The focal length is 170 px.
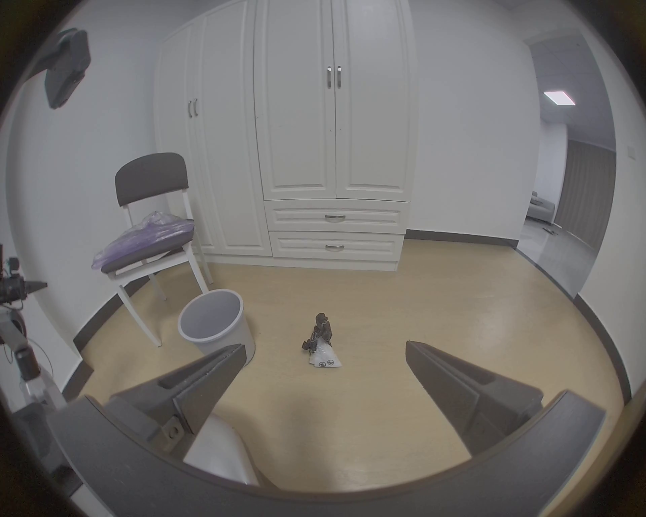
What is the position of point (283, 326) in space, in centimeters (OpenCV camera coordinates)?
(-17.7, 29.7, 72.9)

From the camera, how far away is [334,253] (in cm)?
104.7

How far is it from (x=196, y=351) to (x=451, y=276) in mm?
1473

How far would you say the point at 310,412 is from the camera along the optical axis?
1.399 ft

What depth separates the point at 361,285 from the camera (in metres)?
0.966

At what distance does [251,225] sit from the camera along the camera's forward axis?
1.003 m

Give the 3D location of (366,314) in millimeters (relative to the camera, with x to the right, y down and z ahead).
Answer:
(202, 257, 781)

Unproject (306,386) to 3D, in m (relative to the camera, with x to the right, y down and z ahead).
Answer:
(-0.055, 0.426, 0.502)

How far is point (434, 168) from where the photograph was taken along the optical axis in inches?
46.41

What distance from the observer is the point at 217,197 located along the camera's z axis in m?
0.928

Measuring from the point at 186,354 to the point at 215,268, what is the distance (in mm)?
705

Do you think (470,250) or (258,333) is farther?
(470,250)

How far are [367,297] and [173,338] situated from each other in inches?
38.92

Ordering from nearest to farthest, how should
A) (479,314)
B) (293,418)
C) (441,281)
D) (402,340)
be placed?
(293,418), (402,340), (479,314), (441,281)

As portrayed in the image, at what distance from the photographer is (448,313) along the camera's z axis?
0.737 metres

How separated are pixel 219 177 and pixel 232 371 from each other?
3.623 feet

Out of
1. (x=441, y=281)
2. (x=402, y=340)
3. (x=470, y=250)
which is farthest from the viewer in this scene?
(x=470, y=250)

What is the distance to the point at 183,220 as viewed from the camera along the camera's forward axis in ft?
1.765

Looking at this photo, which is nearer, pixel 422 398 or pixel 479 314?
pixel 422 398

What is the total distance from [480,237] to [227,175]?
2207 mm

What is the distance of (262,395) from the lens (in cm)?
46.8

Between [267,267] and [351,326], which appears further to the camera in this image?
[267,267]

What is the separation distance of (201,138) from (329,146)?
29.37 inches
